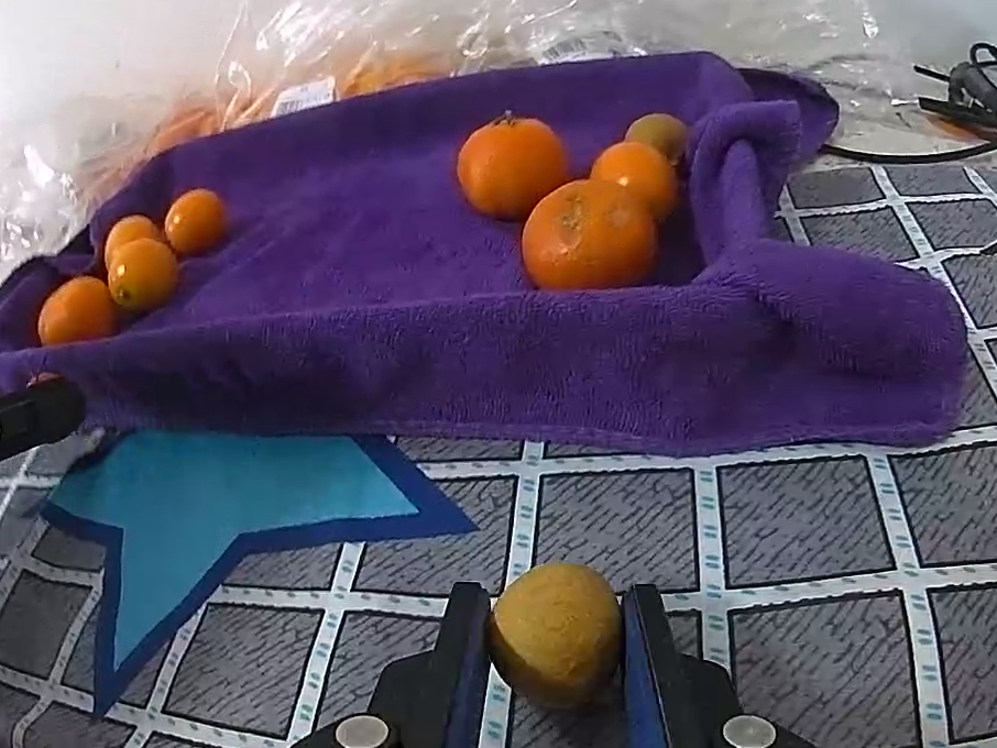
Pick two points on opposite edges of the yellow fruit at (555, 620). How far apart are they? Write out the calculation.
True size ≈ 2.5 cm
Edge pixels: (555, 563), (555, 706)
Size in the image = 706 - 563 = 143 px
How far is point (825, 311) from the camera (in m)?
0.144
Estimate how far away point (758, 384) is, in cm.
15.4
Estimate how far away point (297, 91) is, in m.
0.376
